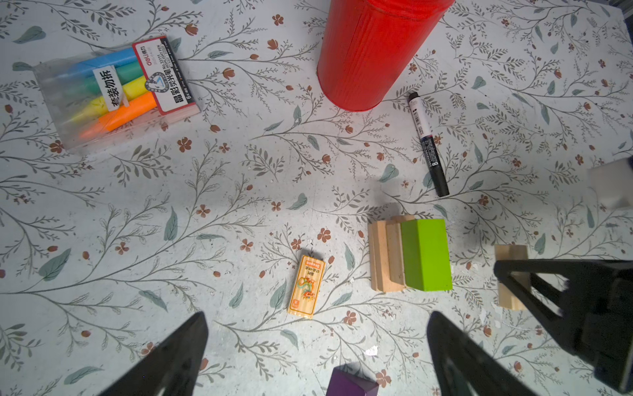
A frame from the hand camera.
Question: Would the lime-green block at <425, 241> mostly fit inside a crop of the image's left half?
Answer: No.

Question: Of right or left, which half of the picture contains the lime-green block at <425, 241>?
Answer: Right.

Question: Which side edge, right or left, would the grooved block at <506, 252> leave the frame through if it took the shortest horizontal path out?
Answer: Right.

Question: A hand reaching in from which edge of the photo is more likely to knock the grooved block at <506, 252>, left or right?
Answer: Right.

